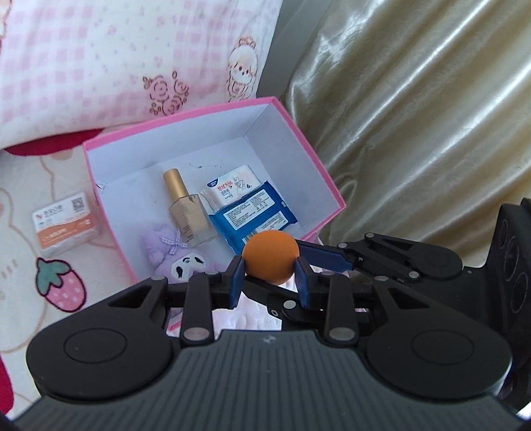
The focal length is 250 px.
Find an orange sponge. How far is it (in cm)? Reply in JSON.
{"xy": [269, 253], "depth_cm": 15.6}
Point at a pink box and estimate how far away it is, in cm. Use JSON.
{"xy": [205, 143], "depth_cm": 37.8}
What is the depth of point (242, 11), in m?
0.339
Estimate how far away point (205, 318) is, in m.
0.069
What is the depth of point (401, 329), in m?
0.057
